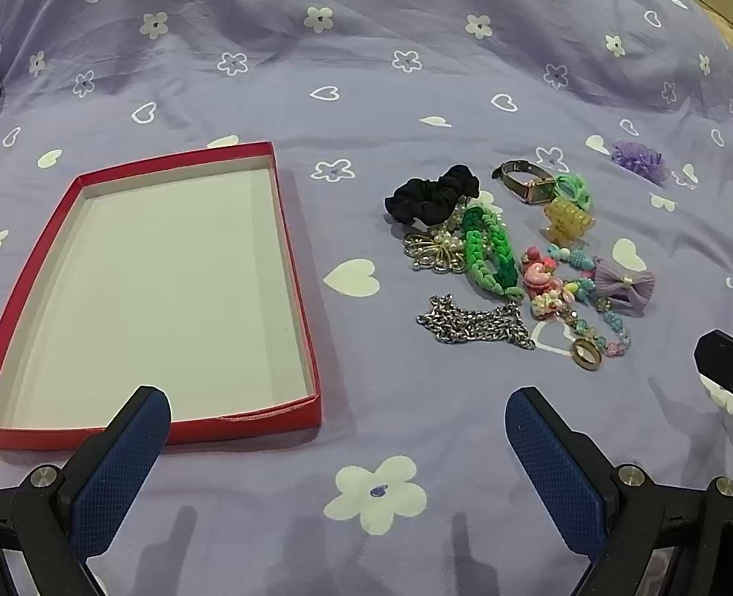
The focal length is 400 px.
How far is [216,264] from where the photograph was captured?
27.9cm

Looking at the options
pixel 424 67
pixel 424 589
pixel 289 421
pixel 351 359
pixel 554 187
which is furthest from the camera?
pixel 424 67

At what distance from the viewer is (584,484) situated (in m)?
0.07

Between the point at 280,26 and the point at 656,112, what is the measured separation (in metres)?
0.64

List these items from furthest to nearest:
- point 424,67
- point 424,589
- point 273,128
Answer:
point 424,67 → point 273,128 → point 424,589

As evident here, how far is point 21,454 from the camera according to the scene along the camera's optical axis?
15.2 centimetres

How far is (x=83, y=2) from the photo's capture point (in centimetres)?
36.1

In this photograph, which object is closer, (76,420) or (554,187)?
(76,420)

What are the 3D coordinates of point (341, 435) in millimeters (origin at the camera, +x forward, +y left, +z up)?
(189, 12, -68)

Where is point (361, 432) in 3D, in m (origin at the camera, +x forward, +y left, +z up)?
(0.190, 0.002, -0.066)

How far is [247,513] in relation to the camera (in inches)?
5.66

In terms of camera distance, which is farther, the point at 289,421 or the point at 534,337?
the point at 534,337

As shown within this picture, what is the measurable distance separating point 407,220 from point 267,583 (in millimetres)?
256

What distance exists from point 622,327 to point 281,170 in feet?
1.10

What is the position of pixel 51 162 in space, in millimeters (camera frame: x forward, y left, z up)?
(364, 392, 165)

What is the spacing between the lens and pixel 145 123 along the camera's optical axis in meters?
0.42

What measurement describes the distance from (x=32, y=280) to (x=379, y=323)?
0.876ft

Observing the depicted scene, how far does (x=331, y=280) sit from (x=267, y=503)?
15.4 centimetres

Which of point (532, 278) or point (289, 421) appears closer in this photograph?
point (289, 421)

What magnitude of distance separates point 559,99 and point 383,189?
0.38m

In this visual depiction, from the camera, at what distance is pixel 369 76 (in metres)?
0.48

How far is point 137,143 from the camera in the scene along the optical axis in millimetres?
397

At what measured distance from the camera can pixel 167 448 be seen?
0.17m
